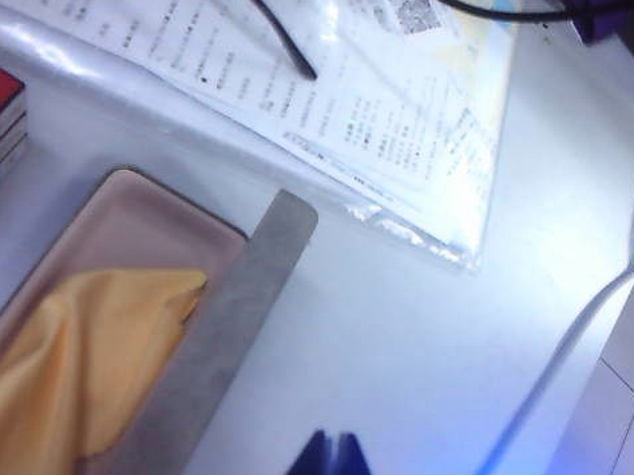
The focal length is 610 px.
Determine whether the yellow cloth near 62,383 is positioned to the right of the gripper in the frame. No
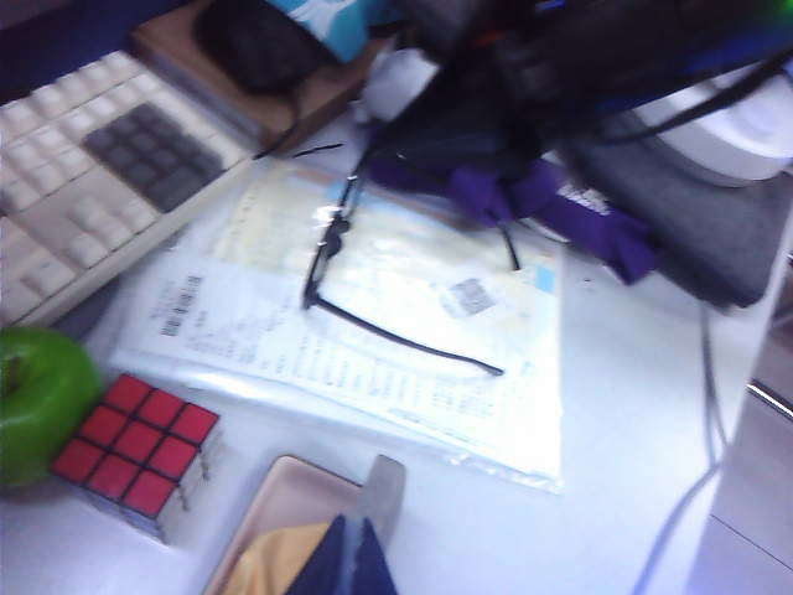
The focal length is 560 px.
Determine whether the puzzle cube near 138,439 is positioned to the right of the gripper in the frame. No
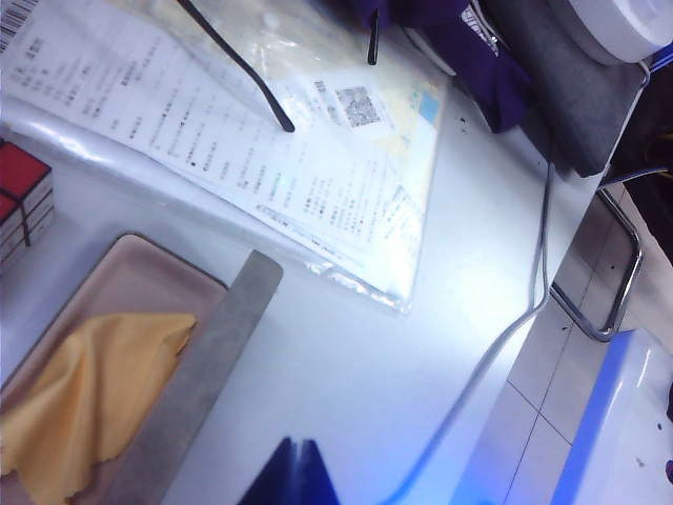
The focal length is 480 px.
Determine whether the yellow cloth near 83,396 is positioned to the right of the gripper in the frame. No
